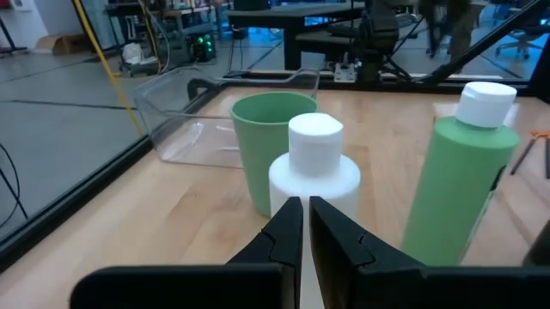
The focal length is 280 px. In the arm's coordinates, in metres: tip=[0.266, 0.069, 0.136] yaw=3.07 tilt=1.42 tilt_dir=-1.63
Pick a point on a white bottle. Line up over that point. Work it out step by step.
White bottle: at (314, 176)
Spot straight below the gripper: below the image
Error right in the image ≈ 0.008 m
Error up in the image ≈ 0.033 m
Image right, in the arm's axes = (cos(yaw), sin(yaw)) = (cos(3.07), sin(3.07)) = (-0.997, 0.072)
Image up, in the arm's axes = (-sin(yaw), cos(yaw)) = (-0.072, -0.997)
Move = error right × image right + error up × image up = 0.008 × (-0.997, 0.072) + 0.033 × (-0.072, -0.997) = (-0.010, -0.032) m
Goal = tip + move = (0.266, 0.069) + (-0.010, -0.032) = (0.256, 0.037) m
Distance to move = √((-0.010)² + (-0.032)²) = 0.034 m
Lined up before moving (within 0.02 m)? 0.034 ≥ 0.02, so no
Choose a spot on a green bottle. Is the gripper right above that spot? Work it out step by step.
Green bottle: at (460, 176)
Spot straight below the gripper: below the image
Error right in the image ≈ 0.110 m
Error up in the image ≈ 0.070 m
Image right, in the arm's axes = (cos(yaw), sin(yaw)) = (cos(3.07), sin(3.07)) = (-0.997, 0.072)
Image up, in the arm's axes = (-sin(yaw), cos(yaw)) = (-0.072, -0.997)
Move = error right × image right + error up × image up = 0.110 × (-0.997, 0.072) + 0.070 × (-0.072, -0.997) = (-0.115, -0.062) m
Goal = tip + move = (0.266, 0.069) + (-0.115, -0.062) = (0.151, 0.007) m
Distance to move = √((-0.115)² + (-0.062)²) = 0.131 m
Lined up (within 0.02 m)? 0.131 ≥ 0.02, so no
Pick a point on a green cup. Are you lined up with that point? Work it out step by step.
Green cup: at (271, 146)
Spot straight below the gripper: below the image
Error right in the image ≈ -0.019 m
Error up in the image ≈ 0.137 m
Image right, in the arm's axes = (cos(yaw), sin(yaw)) = (cos(3.07), sin(3.07)) = (-0.997, 0.072)
Image up, in the arm's axes = (-sin(yaw), cos(yaw)) = (-0.072, -0.997)
Move = error right × image right + error up × image up = -0.019 × (-0.997, 0.072) + 0.137 × (-0.072, -0.997) = (0.009, -0.138) m
Goal = tip + move = (0.266, 0.069) + (0.009, -0.138) = (0.275, -0.069) m
Distance to move = √(0.009² + (-0.138)²) = 0.138 m
Lined up (within 0.02 m)? 0.138 ≥ 0.02, so no
